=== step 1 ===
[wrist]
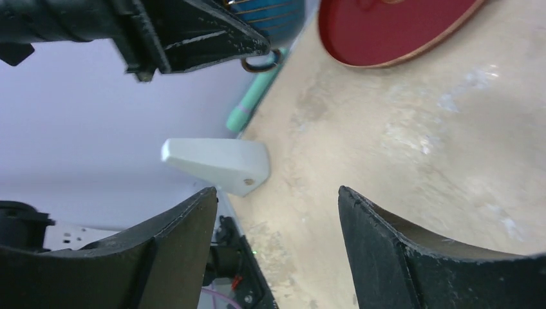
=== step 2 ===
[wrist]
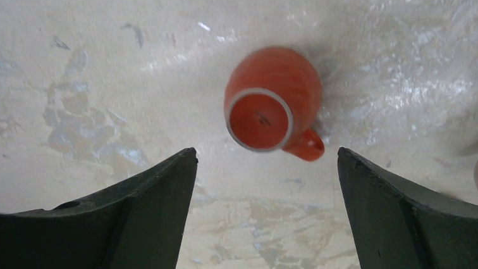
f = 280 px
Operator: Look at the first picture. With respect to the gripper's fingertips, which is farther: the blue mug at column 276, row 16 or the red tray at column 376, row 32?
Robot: red tray
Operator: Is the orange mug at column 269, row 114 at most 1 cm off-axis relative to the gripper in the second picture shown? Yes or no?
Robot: No
